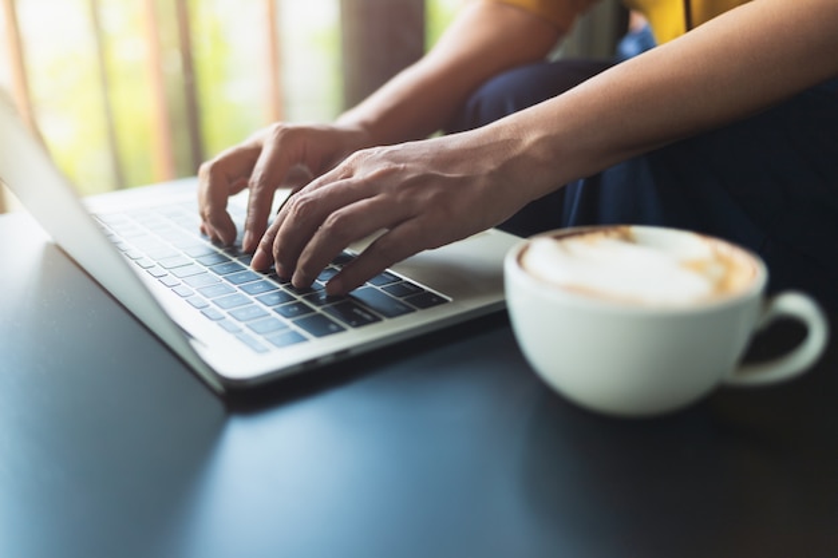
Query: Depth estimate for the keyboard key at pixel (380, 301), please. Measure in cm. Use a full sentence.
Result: From the lens, the keyboard key at pixel (380, 301) is about 64.1 centimetres away.
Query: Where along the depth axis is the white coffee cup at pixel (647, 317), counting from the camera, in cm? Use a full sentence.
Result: The camera sees the white coffee cup at pixel (647, 317) at a depth of 47.8 centimetres.
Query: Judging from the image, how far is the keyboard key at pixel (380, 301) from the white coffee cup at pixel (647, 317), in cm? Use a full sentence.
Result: The actual distance between the keyboard key at pixel (380, 301) and the white coffee cup at pixel (647, 317) is close to 19.8 centimetres.
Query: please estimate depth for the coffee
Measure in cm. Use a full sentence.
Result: Along the camera's viewing axis, the coffee is 50.5 centimetres out.
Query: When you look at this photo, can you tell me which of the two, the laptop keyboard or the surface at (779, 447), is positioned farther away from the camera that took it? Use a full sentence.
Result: Of the laptop keyboard and the surface at (779, 447), the more remote from the camera is the laptop keyboard.
